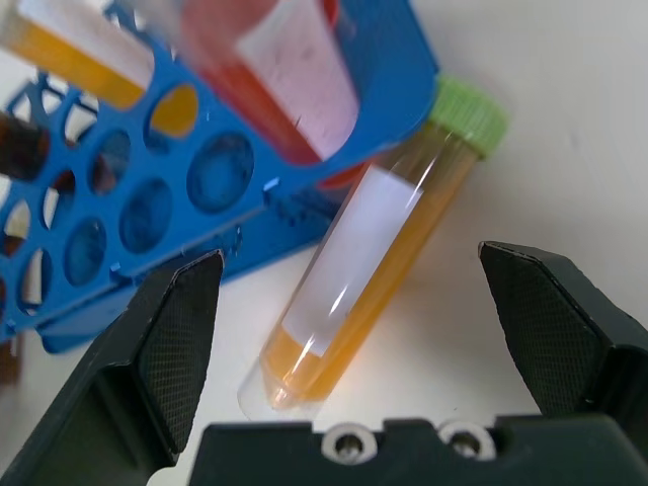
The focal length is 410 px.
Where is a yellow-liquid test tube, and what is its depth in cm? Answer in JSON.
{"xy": [383, 227], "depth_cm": 12.1}
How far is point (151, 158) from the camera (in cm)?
13.9
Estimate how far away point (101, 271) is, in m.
0.144
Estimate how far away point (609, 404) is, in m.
0.065
